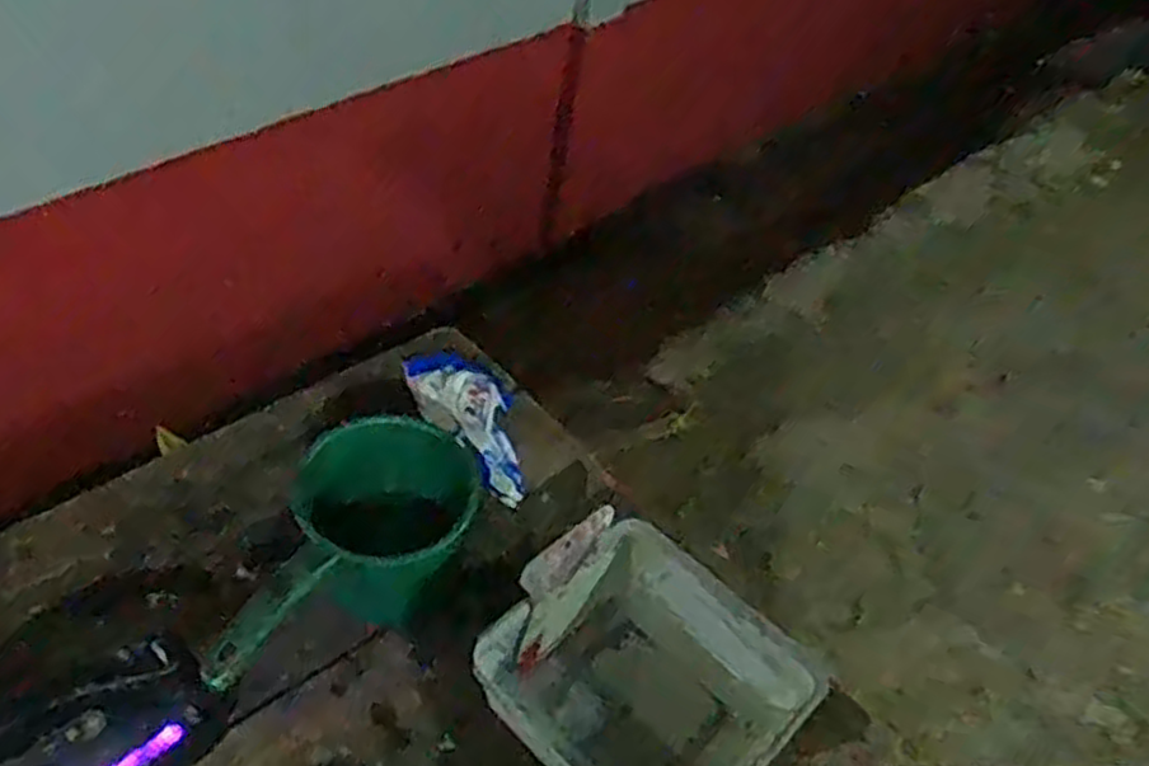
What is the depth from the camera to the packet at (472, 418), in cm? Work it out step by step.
Edges: (406, 359), (526, 496)
Actual size parallel to the image plane ≈ 17.1 cm
Size in pixels = √((526 - 406)² + (496 - 359)²) = 182 px
Focal length ≈ 910 px
Distance from the camera = focal length × actual size / size in pixels = 910 × 17.1 / 182 = 85.5 cm
